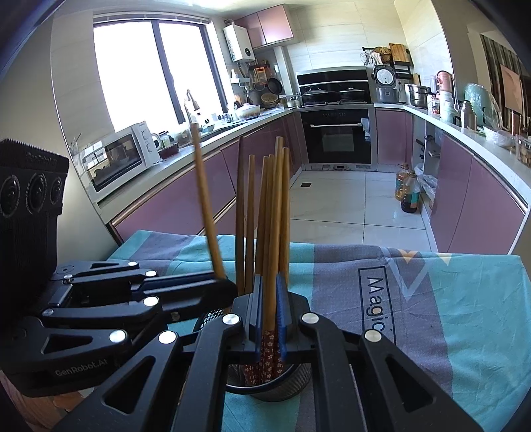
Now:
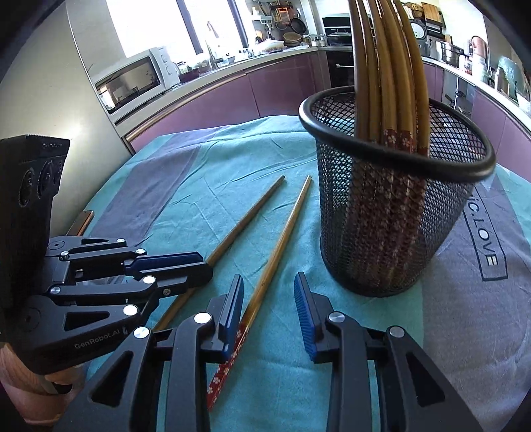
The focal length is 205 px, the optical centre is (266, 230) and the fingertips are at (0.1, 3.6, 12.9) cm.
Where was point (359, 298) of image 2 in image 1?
[255, 400]
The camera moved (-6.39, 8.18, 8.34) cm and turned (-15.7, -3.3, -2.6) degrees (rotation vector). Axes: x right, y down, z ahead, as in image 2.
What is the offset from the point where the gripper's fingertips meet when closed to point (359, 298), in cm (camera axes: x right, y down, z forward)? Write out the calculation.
In image 1: (255, 400)
Lens distortion: too large to triangulate
Depth ≈ 11.0 cm
Right of the camera ≈ 5.6 cm
Down from the camera ≈ 4.1 cm
Offset = (right, down, depth) - fingertips = (5.6, 4.1, 11.0) - (0.1, 3.6, 12.9) = (5.5, 0.5, -1.9) cm
Between the fingers? no
